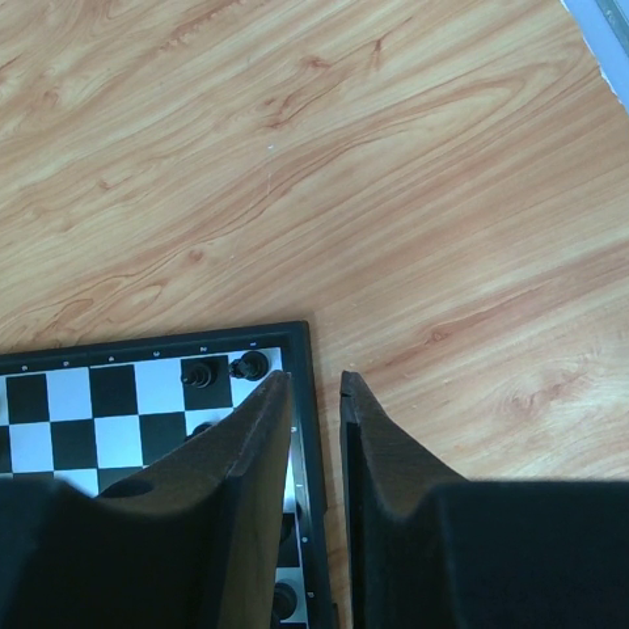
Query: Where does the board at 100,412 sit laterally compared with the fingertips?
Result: left: 143 mm
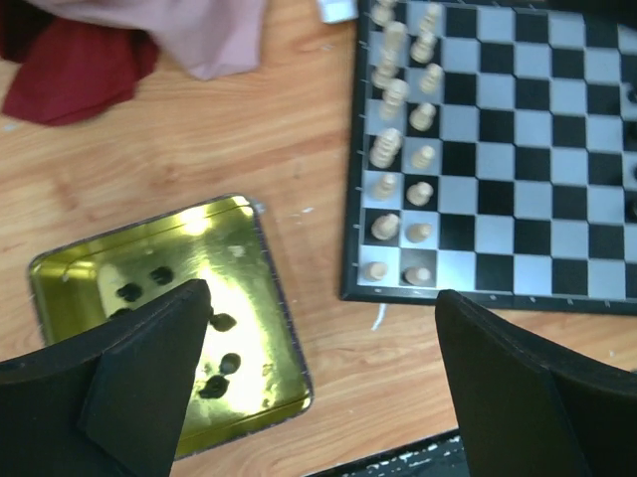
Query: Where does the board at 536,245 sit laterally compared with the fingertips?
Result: right: 176 mm
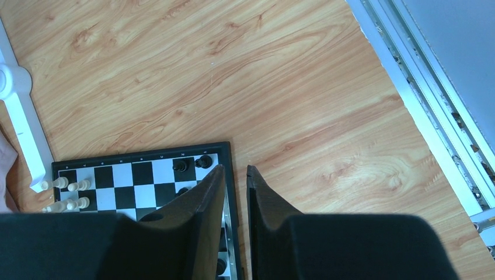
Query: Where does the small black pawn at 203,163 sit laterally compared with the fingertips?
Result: left: 48 mm
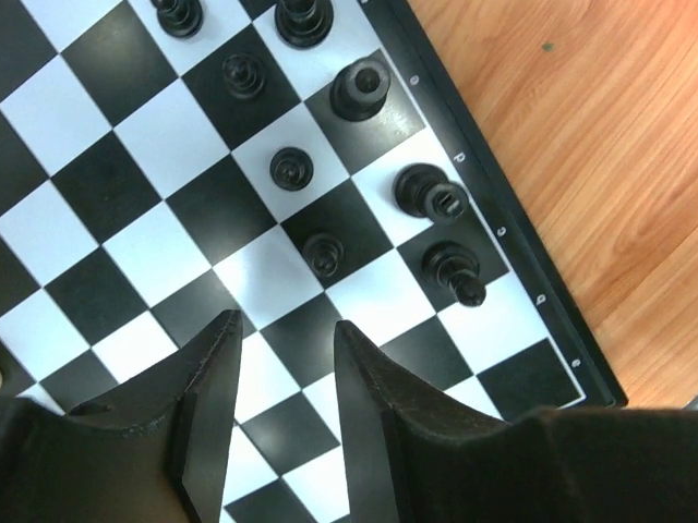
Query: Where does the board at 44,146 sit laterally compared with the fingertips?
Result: left: 93 mm
